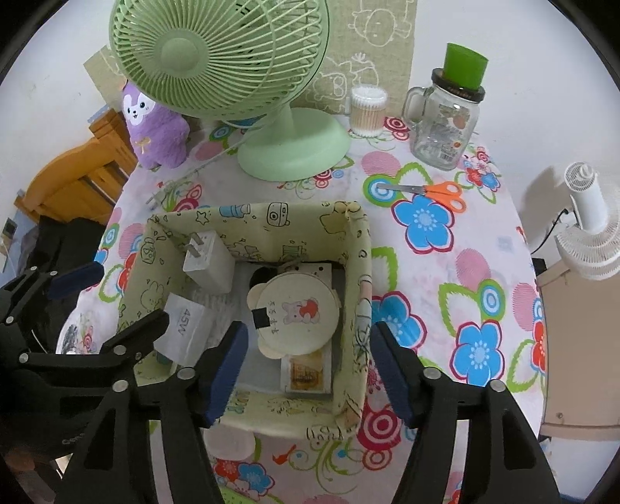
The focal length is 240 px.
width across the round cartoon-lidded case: 6 centimetres
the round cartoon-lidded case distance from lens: 20 centimetres
